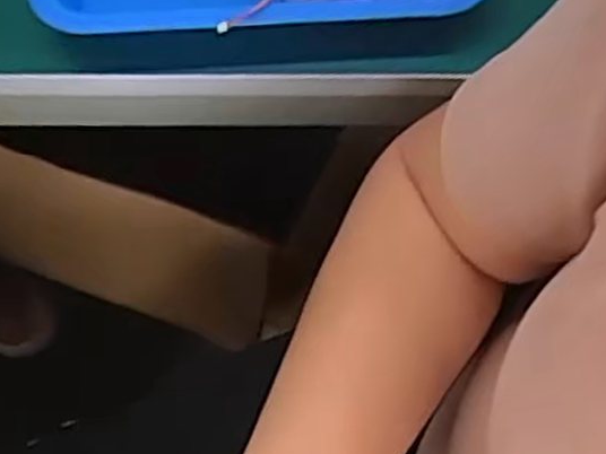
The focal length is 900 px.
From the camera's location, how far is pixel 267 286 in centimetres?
85.1

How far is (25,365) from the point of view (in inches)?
46.99

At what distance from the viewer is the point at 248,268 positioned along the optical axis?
846 mm

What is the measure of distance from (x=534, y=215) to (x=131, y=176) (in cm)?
58.6

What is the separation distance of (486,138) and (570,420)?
12.9 cm

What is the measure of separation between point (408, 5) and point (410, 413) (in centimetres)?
21.9

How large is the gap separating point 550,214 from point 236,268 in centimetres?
53.4

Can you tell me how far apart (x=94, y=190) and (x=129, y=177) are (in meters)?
0.038

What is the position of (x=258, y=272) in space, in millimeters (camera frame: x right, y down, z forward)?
(-42, 43, 843)

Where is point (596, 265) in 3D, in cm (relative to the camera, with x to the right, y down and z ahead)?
(10.0, 1.3, 30.6)

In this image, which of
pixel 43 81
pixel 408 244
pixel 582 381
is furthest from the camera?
pixel 43 81

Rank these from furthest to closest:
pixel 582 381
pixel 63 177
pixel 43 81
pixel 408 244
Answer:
1. pixel 63 177
2. pixel 43 81
3. pixel 408 244
4. pixel 582 381

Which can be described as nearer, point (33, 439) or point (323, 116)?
point (323, 116)

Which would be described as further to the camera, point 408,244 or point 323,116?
point 323,116

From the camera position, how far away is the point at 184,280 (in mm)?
909

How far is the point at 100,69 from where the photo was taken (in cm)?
51.2

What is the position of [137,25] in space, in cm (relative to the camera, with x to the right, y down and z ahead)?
(-9.1, -11.0, 48.9)

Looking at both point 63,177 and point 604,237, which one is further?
point 63,177

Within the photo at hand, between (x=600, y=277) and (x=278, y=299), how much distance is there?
57.4cm

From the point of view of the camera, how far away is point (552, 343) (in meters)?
0.314

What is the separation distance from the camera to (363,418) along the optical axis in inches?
16.46

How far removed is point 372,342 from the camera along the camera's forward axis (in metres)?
0.427

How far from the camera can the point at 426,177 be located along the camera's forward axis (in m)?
0.444
